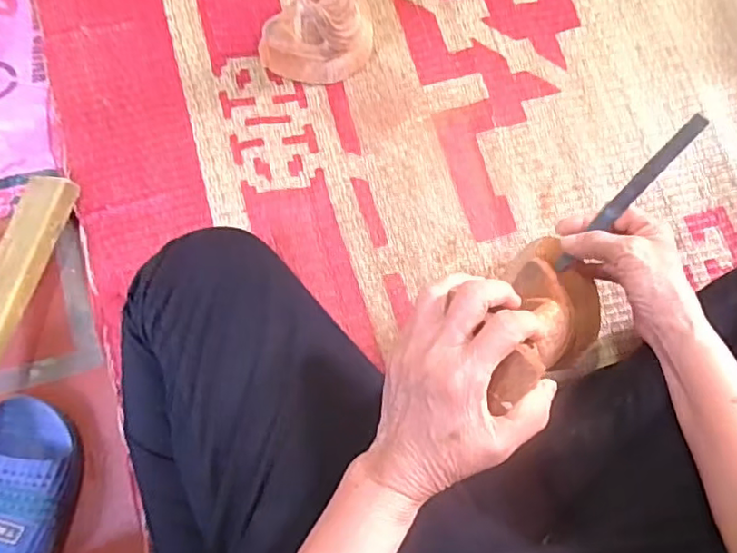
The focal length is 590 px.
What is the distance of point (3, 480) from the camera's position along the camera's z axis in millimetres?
535

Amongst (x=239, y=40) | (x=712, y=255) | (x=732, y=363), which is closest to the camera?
(x=732, y=363)

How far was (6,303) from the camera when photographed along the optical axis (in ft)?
1.845

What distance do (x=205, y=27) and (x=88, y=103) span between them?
0.436 ft

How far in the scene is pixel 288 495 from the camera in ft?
1.292

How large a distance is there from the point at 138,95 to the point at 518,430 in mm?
493

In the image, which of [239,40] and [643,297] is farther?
[239,40]

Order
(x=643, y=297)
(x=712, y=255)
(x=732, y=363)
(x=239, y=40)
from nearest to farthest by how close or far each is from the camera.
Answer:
(x=732, y=363)
(x=643, y=297)
(x=712, y=255)
(x=239, y=40)

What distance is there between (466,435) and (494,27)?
0.444 metres

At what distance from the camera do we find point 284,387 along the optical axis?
0.421 metres

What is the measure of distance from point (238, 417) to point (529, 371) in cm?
19.8

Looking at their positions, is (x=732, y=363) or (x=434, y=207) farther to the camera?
(x=434, y=207)

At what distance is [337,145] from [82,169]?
0.783 feet

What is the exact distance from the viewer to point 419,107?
59.1 cm

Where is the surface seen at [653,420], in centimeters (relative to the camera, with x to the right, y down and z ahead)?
(22.7, 11.5, 43.3)

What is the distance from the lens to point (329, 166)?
590 millimetres

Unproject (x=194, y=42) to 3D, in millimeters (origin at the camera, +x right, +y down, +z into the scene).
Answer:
(-164, -230, 616)

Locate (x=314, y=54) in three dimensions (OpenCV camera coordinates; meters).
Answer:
(-0.045, -0.206, 0.563)

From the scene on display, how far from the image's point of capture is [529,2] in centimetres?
60.0

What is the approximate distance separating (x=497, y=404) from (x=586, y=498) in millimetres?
155

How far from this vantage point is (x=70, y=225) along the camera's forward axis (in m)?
0.599

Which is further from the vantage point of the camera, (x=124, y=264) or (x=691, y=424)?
(x=124, y=264)

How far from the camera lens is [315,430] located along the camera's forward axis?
41.7 cm
